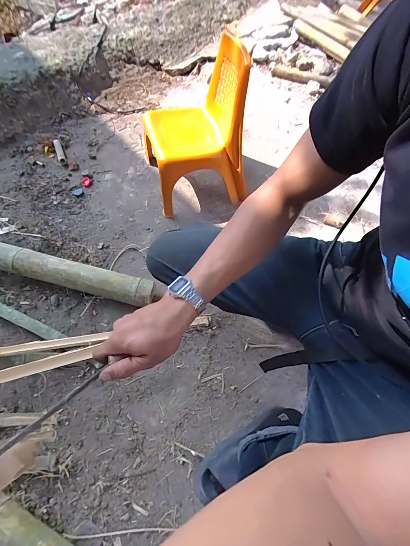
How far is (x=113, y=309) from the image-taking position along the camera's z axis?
0.816 metres

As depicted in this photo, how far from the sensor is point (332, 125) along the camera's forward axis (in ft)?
1.037

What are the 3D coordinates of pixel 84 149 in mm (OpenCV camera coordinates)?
(-488, -499, 1123)

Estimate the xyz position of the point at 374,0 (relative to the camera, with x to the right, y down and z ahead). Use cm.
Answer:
(89.9, -144.6, 147.6)

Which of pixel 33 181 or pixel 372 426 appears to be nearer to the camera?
pixel 372 426

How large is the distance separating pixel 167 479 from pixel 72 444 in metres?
0.244

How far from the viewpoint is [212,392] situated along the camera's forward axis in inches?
28.95

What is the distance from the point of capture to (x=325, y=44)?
4.623ft

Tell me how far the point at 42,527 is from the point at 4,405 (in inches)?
11.39

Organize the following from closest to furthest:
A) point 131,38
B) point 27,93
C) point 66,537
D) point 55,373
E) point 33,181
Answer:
1. point 66,537
2. point 55,373
3. point 33,181
4. point 27,93
5. point 131,38

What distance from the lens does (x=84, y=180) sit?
3.392 feet

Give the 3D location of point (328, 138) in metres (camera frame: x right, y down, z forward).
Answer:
(0.145, -0.158, 0.327)

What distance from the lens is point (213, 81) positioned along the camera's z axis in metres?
0.873

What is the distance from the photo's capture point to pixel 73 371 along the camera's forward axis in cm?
74.9

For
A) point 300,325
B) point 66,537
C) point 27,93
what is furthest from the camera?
point 27,93

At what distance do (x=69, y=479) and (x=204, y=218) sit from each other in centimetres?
81.1

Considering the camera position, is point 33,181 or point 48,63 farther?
point 48,63

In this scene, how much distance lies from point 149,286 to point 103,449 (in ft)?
1.360

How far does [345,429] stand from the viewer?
1.128 feet

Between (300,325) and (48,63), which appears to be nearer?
(300,325)

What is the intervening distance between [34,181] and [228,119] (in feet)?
2.426

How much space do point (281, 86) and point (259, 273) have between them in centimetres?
122.4

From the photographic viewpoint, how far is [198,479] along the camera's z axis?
608 mm
